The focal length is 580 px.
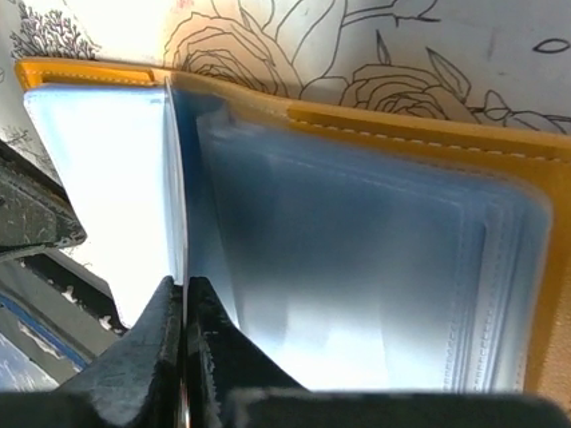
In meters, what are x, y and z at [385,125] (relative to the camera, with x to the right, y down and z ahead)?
(0.017, -0.016, 0.105)

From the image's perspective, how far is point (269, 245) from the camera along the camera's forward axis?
0.135 metres

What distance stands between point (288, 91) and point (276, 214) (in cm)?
2.7

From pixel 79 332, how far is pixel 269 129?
0.695 ft

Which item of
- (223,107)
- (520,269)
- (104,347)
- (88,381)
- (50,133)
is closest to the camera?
(88,381)

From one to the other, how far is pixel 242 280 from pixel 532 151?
7.6cm

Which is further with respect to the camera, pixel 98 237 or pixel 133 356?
pixel 98 237

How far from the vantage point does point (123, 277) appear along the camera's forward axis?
19.2cm

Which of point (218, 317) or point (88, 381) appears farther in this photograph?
point (218, 317)

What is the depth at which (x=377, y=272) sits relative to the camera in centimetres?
12.2

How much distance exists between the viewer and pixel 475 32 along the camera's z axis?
0.092m

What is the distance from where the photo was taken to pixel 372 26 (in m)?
0.100

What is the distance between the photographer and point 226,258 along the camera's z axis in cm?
14.6

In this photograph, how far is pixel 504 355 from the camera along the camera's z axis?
0.370 ft

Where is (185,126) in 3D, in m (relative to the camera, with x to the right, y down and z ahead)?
(-0.024, -0.020, 0.134)

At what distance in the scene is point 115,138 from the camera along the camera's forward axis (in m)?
0.151

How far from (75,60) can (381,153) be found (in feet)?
0.301

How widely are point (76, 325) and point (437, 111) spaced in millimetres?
236

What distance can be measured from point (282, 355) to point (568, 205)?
83 millimetres

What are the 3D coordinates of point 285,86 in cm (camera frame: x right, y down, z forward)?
(0.0, -2.6, 11.8)

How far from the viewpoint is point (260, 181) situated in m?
0.125

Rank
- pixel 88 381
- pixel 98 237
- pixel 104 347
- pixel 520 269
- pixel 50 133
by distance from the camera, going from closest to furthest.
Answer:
pixel 88 381
pixel 520 269
pixel 50 133
pixel 98 237
pixel 104 347

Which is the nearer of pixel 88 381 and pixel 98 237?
pixel 88 381
